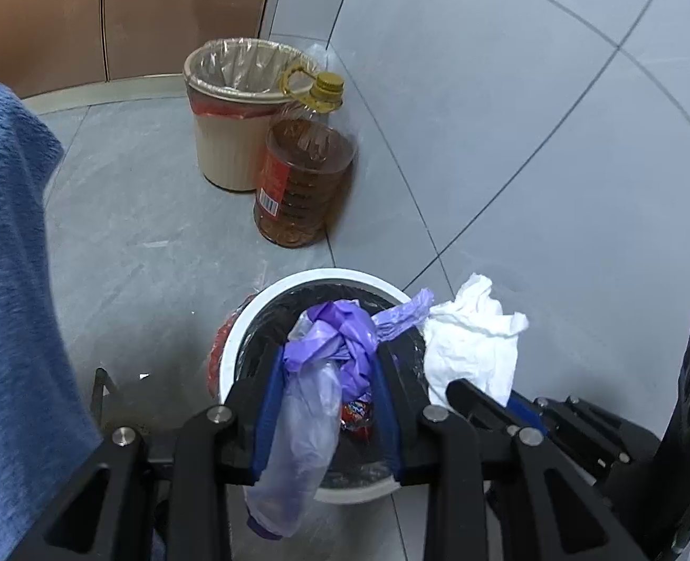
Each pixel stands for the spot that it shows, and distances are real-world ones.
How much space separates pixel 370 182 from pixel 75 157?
76.8 cm

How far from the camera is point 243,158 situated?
0.583 meters

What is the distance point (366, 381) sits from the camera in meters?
0.108

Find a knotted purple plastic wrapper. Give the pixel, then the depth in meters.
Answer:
(333, 335), 0.110 meters

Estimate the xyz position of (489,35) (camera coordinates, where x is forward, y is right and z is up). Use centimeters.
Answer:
(23.4, 15.2, 24.6)

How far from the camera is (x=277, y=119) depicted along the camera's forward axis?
496mm

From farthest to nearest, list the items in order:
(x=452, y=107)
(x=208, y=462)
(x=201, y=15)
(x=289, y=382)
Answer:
1. (x=201, y=15)
2. (x=452, y=107)
3. (x=289, y=382)
4. (x=208, y=462)

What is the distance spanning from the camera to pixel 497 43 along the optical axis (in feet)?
0.748

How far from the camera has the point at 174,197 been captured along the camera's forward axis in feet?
2.088

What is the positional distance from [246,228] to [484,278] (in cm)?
56.9

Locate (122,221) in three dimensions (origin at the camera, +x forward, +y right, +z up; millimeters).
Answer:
(570, -480, 124)

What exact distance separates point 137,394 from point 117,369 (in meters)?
0.059

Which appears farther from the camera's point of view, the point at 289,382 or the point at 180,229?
the point at 180,229

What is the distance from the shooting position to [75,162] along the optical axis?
57.7cm

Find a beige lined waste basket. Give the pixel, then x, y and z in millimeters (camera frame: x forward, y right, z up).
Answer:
[232, 124], at (500, -196, 276)

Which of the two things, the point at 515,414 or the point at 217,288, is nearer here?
the point at 515,414

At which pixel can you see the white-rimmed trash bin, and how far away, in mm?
(248, 324), 301 mm

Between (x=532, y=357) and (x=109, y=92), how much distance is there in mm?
1156

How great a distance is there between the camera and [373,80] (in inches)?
18.14

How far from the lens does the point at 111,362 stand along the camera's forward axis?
0.449 meters
